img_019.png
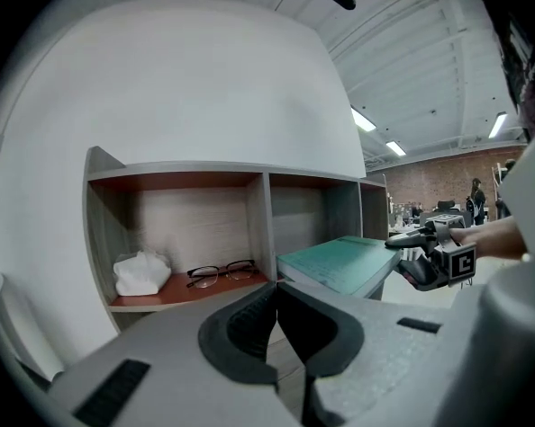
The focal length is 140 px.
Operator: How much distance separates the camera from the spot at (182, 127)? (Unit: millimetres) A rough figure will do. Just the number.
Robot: 288
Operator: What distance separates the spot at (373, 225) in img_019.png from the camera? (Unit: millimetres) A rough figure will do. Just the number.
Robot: 525
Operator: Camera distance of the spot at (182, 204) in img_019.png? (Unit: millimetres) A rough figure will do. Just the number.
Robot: 290
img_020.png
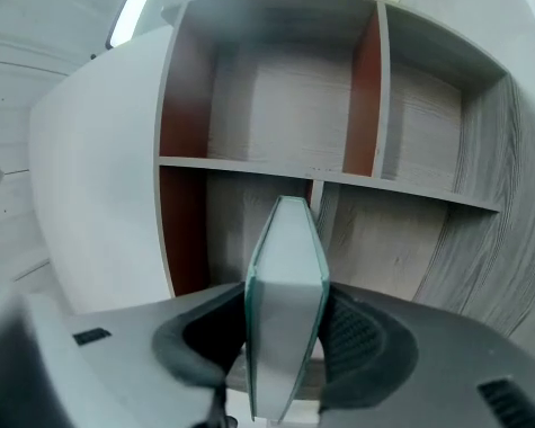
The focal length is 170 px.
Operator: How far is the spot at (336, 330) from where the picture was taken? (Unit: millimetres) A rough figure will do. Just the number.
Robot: 73
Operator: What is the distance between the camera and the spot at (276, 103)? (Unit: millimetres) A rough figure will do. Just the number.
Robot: 279
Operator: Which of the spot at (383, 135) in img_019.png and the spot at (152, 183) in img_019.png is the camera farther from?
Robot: spot at (383, 135) in img_019.png
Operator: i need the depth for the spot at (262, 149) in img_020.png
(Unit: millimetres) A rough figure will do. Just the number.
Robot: 309
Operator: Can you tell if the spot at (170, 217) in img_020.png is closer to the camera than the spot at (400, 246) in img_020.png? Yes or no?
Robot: yes
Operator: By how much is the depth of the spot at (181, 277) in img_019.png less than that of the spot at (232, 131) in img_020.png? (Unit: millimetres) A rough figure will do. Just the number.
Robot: 53
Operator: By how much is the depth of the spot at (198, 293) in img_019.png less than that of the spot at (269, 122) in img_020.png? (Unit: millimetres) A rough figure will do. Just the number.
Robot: 89
